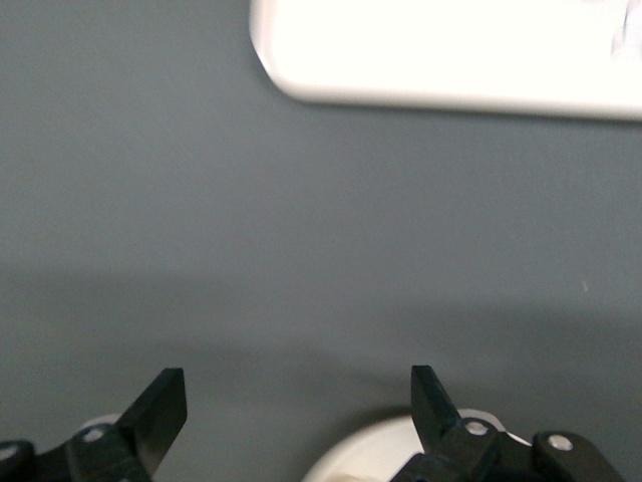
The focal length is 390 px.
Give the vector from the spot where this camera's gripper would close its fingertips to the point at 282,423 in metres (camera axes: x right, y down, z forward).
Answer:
(-0.021, 0.070, 0.124)

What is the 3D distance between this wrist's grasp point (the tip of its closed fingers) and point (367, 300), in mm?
117

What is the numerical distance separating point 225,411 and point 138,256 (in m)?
0.13

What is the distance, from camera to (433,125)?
253 millimetres

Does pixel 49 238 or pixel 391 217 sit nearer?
pixel 391 217

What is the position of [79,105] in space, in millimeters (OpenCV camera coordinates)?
(-175, -100, 276)

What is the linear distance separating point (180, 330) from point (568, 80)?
1.016ft

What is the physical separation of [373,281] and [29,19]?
11.95 inches

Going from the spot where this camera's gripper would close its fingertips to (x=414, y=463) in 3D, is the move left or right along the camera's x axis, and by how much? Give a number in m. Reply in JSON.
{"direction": "right", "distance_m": 0.031}

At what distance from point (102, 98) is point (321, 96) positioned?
0.516ft

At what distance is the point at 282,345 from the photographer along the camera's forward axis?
281 mm

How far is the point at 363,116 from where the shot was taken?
0.843ft

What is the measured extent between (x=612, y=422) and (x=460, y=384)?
0.339ft

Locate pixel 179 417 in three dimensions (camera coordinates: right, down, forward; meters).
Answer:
(-0.055, 0.065, 0.146)

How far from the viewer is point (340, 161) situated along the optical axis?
0.859 feet

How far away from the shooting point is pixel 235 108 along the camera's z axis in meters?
0.27

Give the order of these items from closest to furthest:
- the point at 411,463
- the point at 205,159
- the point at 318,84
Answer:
the point at 411,463
the point at 318,84
the point at 205,159

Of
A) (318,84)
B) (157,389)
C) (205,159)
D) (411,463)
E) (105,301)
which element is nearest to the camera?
(411,463)

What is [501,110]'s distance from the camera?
24.8 centimetres

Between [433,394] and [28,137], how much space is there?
32.4 centimetres

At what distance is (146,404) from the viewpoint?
0.403 feet

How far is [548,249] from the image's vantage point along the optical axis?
25.5 cm

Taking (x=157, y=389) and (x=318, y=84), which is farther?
(x=318, y=84)

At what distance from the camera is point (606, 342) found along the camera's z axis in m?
0.26

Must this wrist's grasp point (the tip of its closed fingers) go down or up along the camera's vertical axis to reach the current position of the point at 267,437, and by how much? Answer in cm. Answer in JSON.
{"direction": "down", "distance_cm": 8.2}

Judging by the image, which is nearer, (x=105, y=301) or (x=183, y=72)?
(x=183, y=72)

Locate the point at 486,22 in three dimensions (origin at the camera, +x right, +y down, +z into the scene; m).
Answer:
(0.100, -0.137, 0.238)
